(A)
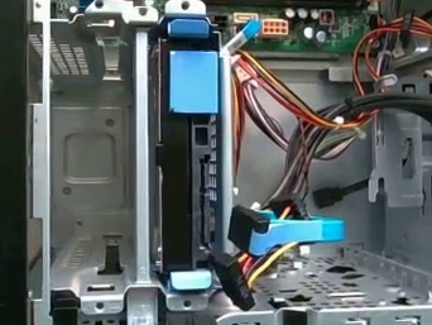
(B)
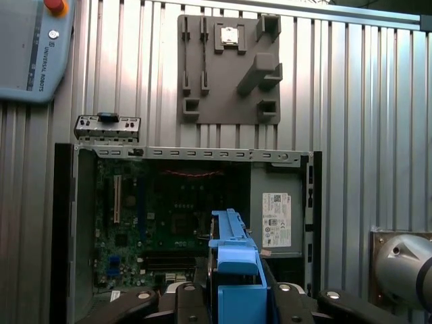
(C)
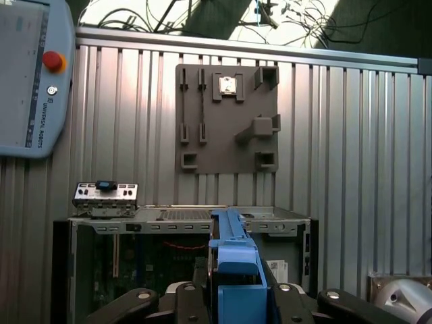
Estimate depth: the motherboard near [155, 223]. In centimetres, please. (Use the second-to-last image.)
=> 49.8 centimeters
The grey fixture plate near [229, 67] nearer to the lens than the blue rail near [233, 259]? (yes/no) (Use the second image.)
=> No
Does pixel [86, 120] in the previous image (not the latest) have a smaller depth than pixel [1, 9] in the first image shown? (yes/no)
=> No
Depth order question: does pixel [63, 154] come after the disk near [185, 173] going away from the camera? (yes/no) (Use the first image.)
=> Yes
